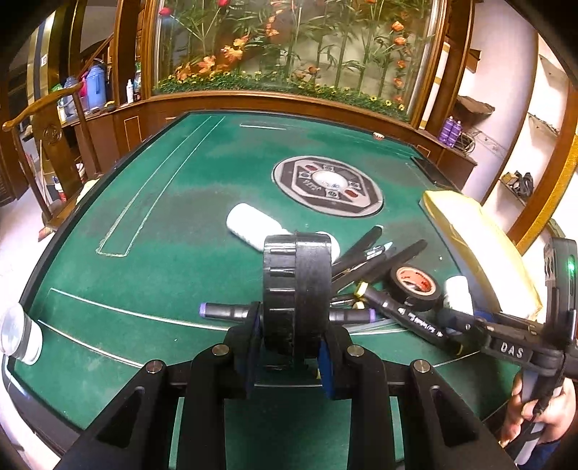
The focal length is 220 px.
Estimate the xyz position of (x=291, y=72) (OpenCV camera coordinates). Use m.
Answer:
(0.035, -1.066, 1.026)

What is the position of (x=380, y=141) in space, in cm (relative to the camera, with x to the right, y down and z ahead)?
(30.7, -35.1, 61.3)

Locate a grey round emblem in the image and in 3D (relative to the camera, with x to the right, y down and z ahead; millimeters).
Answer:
(327, 186), at (68, -102, 346)

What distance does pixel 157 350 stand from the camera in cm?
14.6

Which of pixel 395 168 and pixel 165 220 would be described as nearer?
pixel 165 220

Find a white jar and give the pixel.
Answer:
[18, 338]

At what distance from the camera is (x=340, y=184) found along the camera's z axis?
357 millimetres

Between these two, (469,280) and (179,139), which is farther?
(179,139)

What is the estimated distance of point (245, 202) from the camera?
11.37 inches

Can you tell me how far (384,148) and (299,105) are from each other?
2.615 feet

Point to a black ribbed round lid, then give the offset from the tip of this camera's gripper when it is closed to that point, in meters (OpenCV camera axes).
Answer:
(296, 289), offset (0.005, -0.018, -0.039)

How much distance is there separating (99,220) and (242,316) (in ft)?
0.840

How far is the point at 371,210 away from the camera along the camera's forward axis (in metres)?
0.320

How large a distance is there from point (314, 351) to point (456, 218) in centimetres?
35.0

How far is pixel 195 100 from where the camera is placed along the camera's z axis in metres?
1.027

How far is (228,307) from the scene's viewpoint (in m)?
0.171

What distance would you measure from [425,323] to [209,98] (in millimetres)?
1414

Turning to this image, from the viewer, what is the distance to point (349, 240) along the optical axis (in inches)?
10.46

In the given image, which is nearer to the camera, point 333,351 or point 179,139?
point 333,351

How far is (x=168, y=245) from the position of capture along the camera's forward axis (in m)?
0.222
